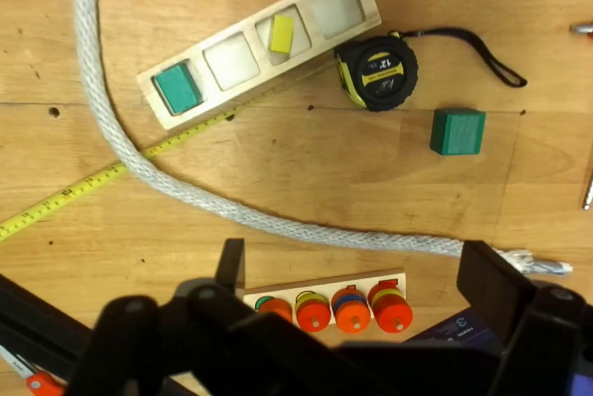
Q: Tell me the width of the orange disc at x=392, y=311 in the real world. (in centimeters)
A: 3.6 centimeters
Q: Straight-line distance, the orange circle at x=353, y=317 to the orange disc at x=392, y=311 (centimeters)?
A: 4.0 centimeters
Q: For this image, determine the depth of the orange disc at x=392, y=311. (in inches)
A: 16.2 inches
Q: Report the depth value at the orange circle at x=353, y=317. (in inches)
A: 16.5 inches
